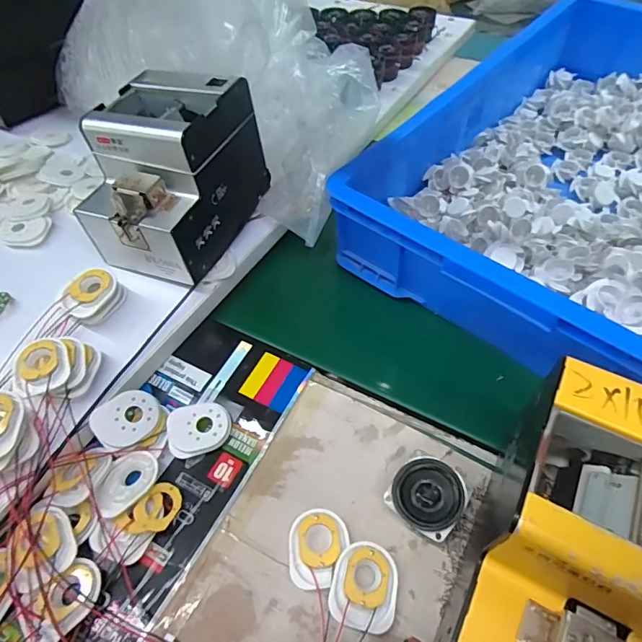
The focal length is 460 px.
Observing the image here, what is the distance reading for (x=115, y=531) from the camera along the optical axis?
374 mm

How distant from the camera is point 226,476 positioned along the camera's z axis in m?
0.409

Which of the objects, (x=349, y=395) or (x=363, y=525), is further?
(x=349, y=395)

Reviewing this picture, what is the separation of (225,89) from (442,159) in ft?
0.994

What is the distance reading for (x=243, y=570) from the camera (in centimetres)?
36.3

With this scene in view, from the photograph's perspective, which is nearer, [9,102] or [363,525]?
[363,525]

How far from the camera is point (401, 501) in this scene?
0.365 metres

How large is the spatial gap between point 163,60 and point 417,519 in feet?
1.789

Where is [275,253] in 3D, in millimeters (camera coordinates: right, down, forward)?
(-56, -84, 569)

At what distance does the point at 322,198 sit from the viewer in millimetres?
479

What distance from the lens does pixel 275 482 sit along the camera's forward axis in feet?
1.328

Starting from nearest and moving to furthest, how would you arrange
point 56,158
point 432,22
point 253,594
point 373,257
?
1. point 253,594
2. point 373,257
3. point 56,158
4. point 432,22

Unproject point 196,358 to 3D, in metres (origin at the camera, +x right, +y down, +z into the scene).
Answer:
(-0.139, 0.042, 0.512)

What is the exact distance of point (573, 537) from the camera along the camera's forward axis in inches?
9.24

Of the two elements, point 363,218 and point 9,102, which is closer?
point 363,218

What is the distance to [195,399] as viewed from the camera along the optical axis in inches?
17.83

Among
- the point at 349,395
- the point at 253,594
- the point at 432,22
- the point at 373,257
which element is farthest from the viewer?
the point at 432,22

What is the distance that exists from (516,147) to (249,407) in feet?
1.651

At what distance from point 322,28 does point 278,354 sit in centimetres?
64.5

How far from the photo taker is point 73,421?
15.99 inches

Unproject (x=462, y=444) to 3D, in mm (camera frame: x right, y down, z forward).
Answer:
(129, 113, 417)

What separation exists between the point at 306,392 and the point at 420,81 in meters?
0.628

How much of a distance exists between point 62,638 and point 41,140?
0.656m
